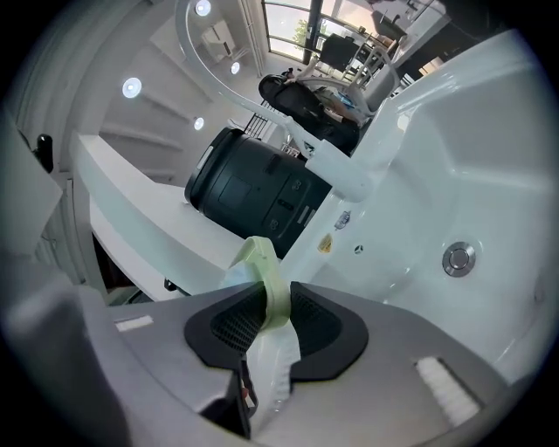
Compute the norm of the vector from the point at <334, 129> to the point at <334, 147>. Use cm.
90.2

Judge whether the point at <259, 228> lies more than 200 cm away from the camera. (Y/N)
N

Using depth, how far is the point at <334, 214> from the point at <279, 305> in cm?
21.3

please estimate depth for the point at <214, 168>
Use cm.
61.3

